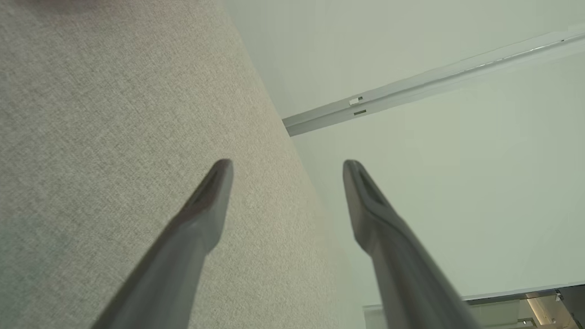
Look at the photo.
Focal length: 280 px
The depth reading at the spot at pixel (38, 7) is 128 millimetres.
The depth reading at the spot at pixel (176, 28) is 234 millimetres.
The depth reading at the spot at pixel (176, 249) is 71 millimetres.
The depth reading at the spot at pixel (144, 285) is 61 millimetres.
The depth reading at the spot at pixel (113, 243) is 147 millimetres.
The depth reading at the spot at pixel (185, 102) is 224 millimetres.
